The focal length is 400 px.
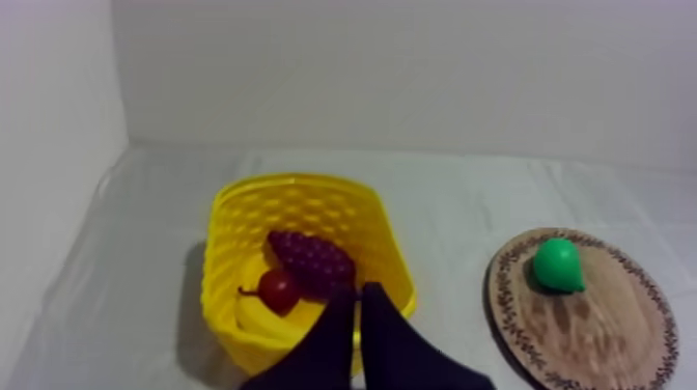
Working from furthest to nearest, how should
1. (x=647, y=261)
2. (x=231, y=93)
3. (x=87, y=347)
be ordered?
(x=231, y=93), (x=647, y=261), (x=87, y=347)

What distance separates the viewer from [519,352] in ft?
1.35

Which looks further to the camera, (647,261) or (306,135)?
(306,135)

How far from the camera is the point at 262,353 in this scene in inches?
11.89

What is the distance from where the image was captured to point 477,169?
0.74 meters

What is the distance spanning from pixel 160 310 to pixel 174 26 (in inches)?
19.15

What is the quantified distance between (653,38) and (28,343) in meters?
1.22

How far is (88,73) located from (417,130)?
0.61m

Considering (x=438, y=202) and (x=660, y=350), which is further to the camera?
(x=438, y=202)

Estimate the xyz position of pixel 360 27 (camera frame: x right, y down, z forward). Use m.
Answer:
(0.021, -0.295, 0.648)

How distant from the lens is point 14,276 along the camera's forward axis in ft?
1.18

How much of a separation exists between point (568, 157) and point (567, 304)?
450mm

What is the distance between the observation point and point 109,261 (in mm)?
493

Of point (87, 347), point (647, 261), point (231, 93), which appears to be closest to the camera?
point (87, 347)

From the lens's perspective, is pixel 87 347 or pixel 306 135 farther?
pixel 306 135

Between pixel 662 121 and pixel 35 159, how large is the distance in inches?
48.69

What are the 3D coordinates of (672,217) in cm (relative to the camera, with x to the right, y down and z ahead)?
(67.6, 3.9, 63.3)

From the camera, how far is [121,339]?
1.304 ft

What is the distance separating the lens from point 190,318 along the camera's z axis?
43.3cm

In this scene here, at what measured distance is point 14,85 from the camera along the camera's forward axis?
13.71 inches

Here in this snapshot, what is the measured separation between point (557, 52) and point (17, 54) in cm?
88.5

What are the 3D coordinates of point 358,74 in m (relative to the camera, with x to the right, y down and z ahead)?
(0.018, -0.222, 0.695)

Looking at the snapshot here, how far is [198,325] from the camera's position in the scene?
16.87 inches
